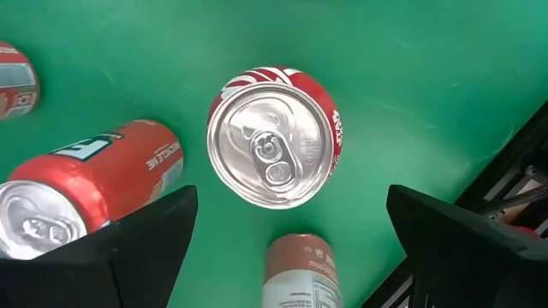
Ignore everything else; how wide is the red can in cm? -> Approx. 5.8 cm.
